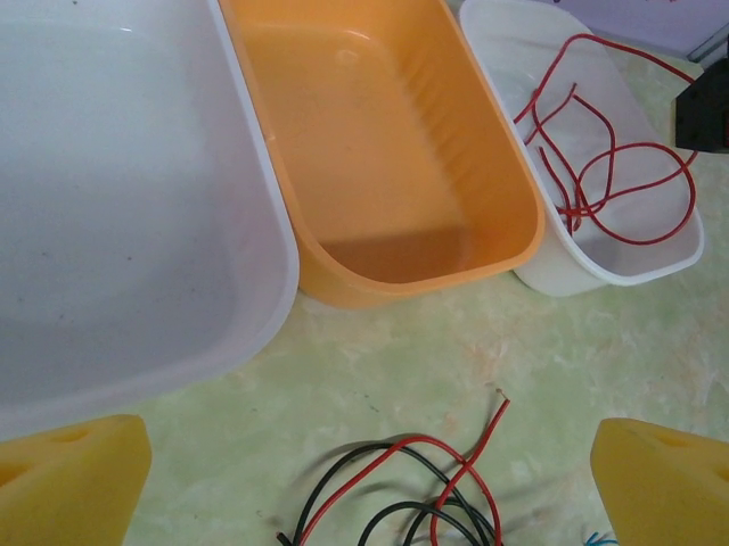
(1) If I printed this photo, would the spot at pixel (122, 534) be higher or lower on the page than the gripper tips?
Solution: lower
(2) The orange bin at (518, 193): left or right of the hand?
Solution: right
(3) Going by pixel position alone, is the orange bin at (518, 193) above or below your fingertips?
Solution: above
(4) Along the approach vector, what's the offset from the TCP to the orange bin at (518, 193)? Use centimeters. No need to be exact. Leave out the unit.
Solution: 20
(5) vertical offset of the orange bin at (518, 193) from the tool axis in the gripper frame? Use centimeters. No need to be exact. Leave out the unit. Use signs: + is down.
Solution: 2
